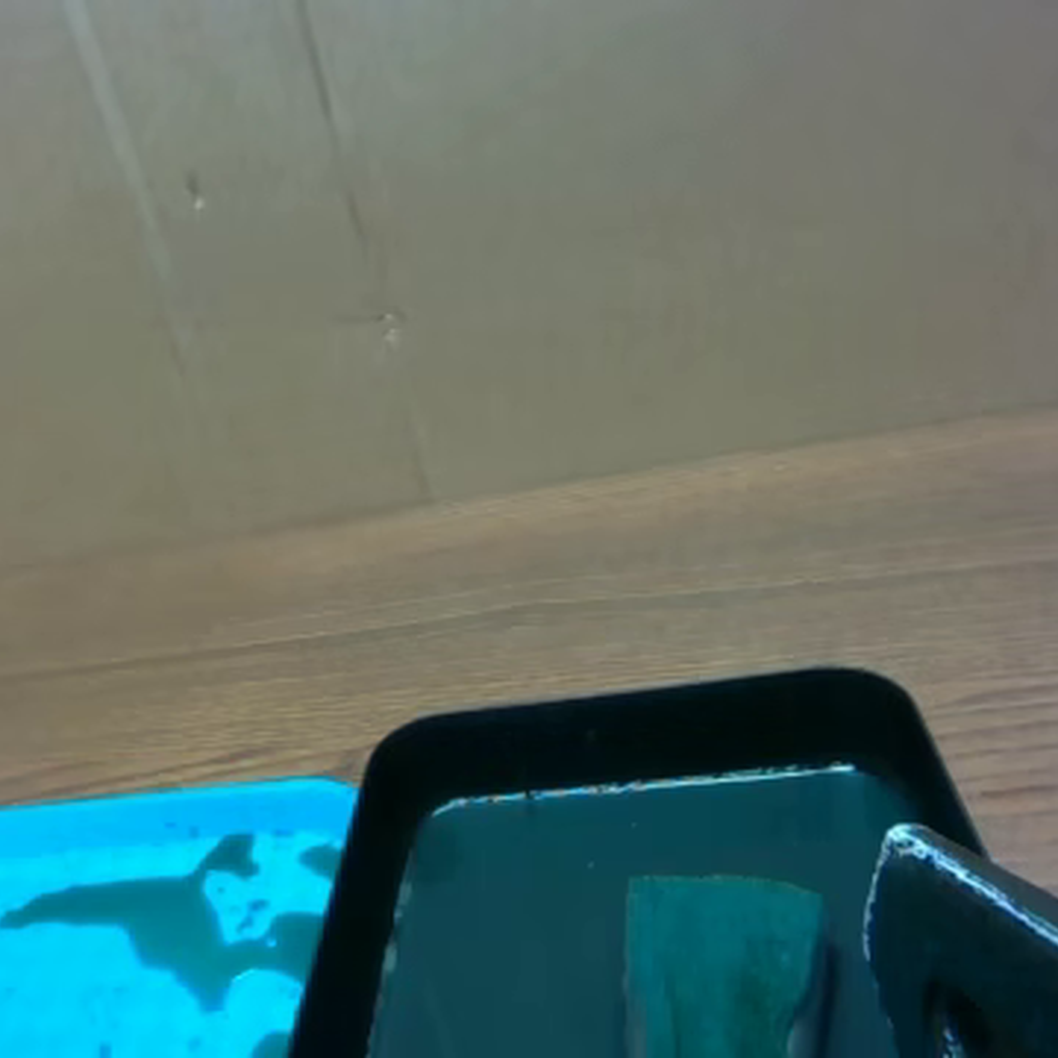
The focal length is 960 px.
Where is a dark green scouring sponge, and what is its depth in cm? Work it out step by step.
Pixel: (727, 953)
Opposite edges: (627, 966), (827, 966)
Size in the image = 827 - 627 = 200 px
Actual size ≈ 5.1 cm
Distance from the camera = focal length * actual size / size in the image = 960 * 5.1 / 200 = 24.5 cm
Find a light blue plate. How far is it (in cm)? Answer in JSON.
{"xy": [145, 897], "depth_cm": 37.3}
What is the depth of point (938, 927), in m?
0.08
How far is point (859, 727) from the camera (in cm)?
32.7
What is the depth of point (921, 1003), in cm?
8.6
